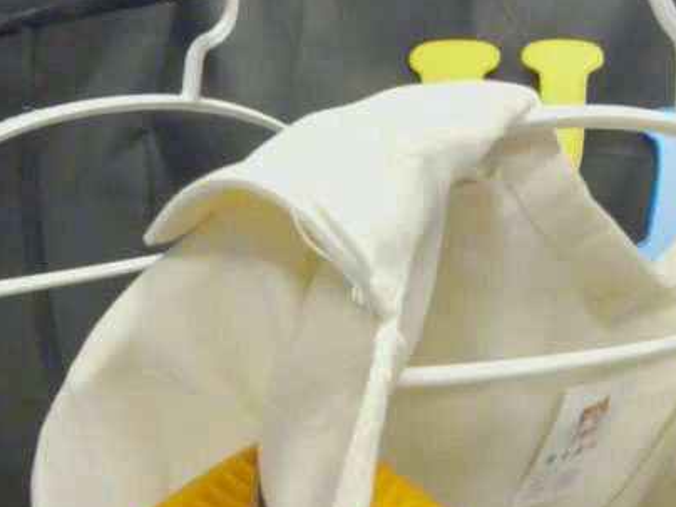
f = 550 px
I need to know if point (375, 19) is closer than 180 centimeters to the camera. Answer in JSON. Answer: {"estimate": true}
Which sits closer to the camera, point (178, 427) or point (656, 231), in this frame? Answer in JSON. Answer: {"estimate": "point (178, 427)"}
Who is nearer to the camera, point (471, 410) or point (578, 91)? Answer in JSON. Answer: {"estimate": "point (471, 410)"}
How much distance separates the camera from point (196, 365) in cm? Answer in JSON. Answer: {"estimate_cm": 14.8}
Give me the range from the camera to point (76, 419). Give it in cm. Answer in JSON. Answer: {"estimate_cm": 14.8}
